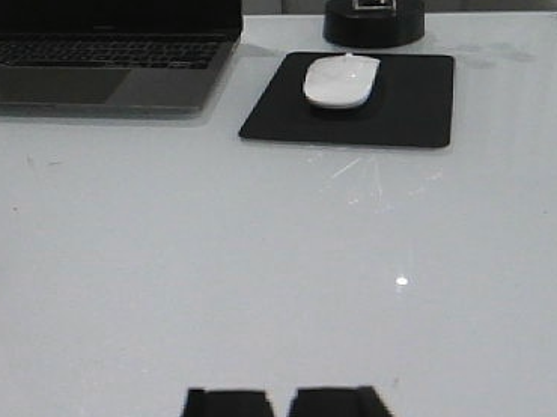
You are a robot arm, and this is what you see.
farther one between the surface at (262, 411) and the surface at (488, 273) ... the surface at (488, 273)
true distance the surface at (380, 253) to the surface at (262, 411) ... 34 centimeters
the surface at (264, 371) distance from viewpoint ... 35 centimeters
the surface at (488, 273) to the surface at (273, 289) dist ... 12 centimeters
camera depth of the surface at (553, 267) ... 42 centimeters
depth reading for the surface at (231, 310) ... 40 centimeters
the surface at (264, 371)–the surface at (231, 310) distance ... 5 centimeters
